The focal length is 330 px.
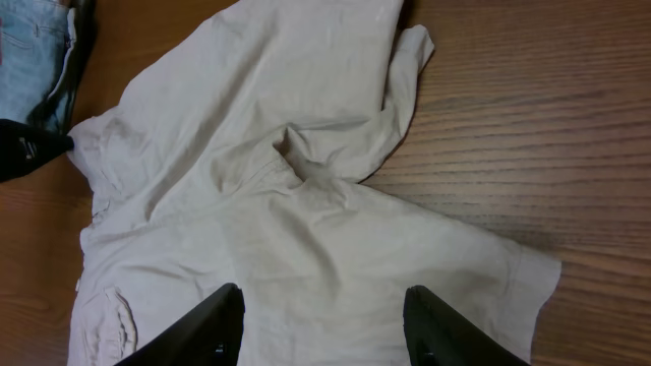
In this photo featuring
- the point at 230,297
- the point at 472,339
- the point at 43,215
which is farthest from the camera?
the point at 43,215

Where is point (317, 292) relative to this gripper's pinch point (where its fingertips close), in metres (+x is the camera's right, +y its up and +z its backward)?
(-0.004, -0.072, -0.225)

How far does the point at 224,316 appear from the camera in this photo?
0.080 meters

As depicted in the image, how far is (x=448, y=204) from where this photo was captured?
283 millimetres

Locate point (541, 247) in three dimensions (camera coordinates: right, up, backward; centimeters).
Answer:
(16.8, -5.1, -25.1)

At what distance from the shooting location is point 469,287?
0.877ft

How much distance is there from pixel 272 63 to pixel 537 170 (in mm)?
286

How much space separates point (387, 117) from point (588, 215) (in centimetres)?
17.4

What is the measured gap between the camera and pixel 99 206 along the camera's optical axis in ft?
1.520

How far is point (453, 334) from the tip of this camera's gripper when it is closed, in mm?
40

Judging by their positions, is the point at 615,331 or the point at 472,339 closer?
the point at 472,339

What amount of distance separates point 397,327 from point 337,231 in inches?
3.93

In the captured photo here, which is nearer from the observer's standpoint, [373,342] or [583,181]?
[583,181]

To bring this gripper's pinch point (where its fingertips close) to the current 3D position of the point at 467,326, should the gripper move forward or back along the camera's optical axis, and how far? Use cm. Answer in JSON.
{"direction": "back", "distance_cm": 2.8}

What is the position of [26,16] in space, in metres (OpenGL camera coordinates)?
(-0.474, 0.265, -0.525)

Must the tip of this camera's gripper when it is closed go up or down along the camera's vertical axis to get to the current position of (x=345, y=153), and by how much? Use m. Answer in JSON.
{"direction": "up", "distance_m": 0.063}

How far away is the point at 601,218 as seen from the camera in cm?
23.9

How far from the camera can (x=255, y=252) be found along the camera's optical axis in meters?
0.352

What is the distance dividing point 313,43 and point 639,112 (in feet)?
0.935

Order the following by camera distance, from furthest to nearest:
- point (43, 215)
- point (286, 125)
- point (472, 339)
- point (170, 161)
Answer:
point (43, 215) → point (170, 161) → point (286, 125) → point (472, 339)

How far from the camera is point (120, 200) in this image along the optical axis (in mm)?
448

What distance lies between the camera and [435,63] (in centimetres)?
30.3

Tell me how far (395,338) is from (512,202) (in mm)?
150

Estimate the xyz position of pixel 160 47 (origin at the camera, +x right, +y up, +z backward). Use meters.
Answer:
(-0.228, 0.189, -0.461)

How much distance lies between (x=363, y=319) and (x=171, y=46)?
16.75 inches

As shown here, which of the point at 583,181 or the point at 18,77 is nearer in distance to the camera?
the point at 583,181

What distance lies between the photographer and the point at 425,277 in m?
0.282
